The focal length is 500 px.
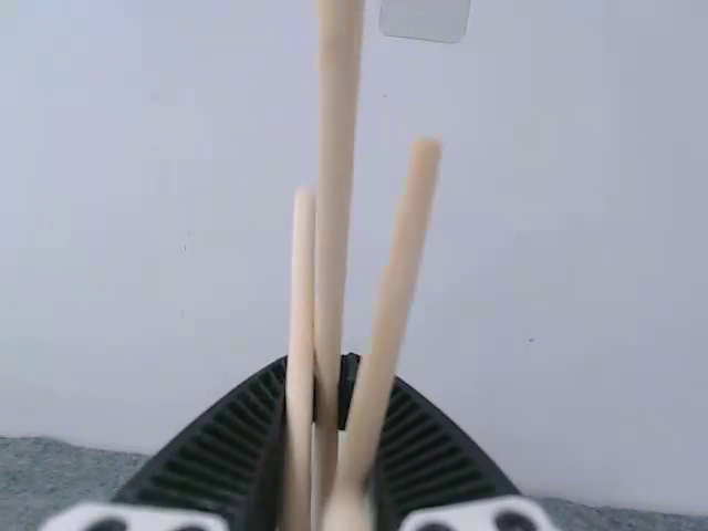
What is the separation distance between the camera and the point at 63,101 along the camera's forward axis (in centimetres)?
43.7

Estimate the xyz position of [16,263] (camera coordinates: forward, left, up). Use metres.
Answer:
(0.486, 0.339, 0.002)

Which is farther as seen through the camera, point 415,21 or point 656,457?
point 656,457

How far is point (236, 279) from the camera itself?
468 mm

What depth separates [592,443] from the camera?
1.563ft

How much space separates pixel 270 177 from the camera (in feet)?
1.441

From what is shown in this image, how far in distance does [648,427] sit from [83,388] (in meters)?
0.555

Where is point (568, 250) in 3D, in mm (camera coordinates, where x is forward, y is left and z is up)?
(436, -177, 13)

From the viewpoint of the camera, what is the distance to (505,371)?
0.471 meters

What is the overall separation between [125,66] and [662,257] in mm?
485

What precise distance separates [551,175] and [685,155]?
0.104 m

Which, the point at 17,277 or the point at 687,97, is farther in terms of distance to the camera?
the point at 17,277

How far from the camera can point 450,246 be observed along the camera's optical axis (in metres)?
0.446

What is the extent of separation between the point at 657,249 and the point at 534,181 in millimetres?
119

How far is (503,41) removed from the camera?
1.316 ft

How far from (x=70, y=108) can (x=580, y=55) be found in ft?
1.416

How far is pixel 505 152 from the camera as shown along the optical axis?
0.421 metres

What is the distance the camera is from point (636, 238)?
426 mm

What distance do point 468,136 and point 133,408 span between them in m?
0.422

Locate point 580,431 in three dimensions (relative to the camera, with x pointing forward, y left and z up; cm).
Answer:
(47.5, -20.4, -15.7)

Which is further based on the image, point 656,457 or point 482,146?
point 656,457
